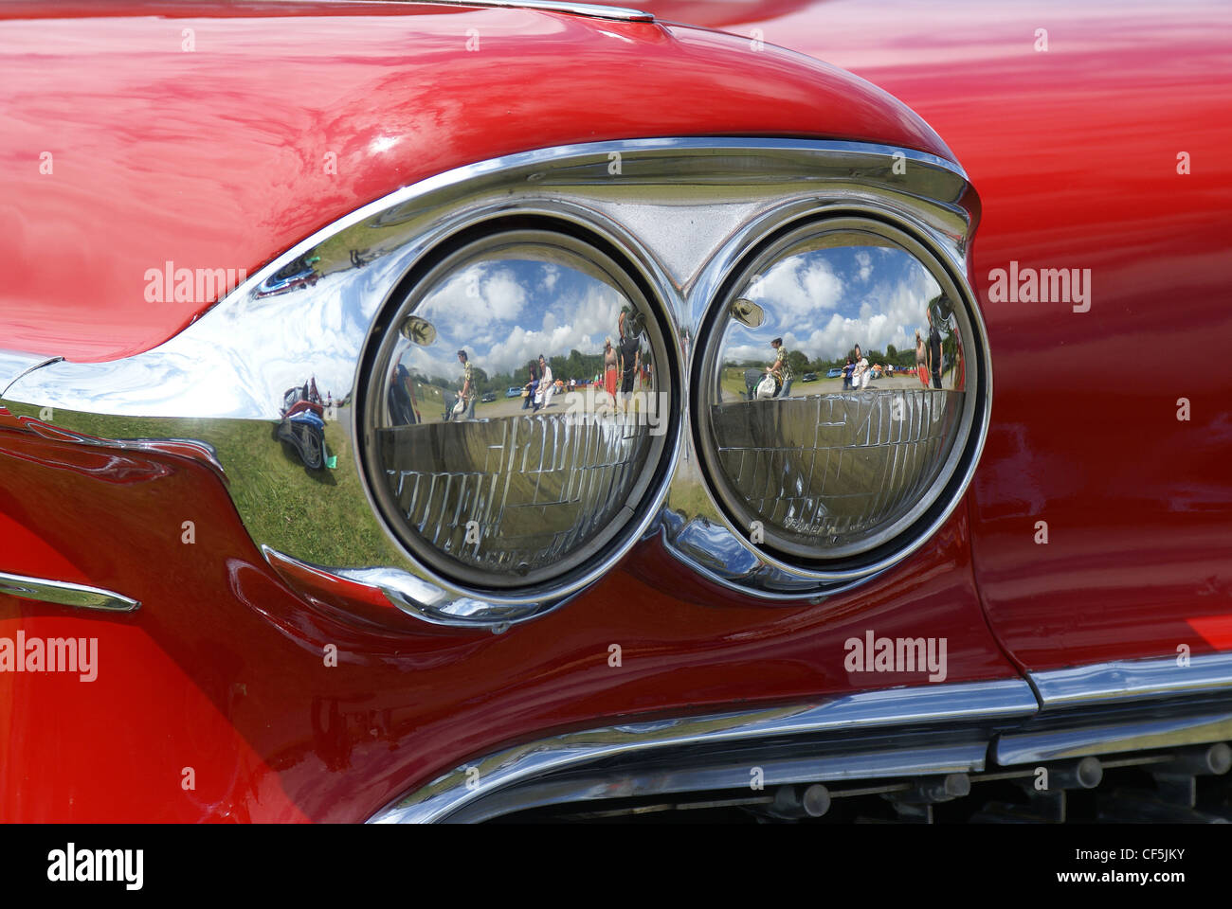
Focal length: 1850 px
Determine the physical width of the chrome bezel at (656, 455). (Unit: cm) 16.0 cm.
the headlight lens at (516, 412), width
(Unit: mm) 149 mm.
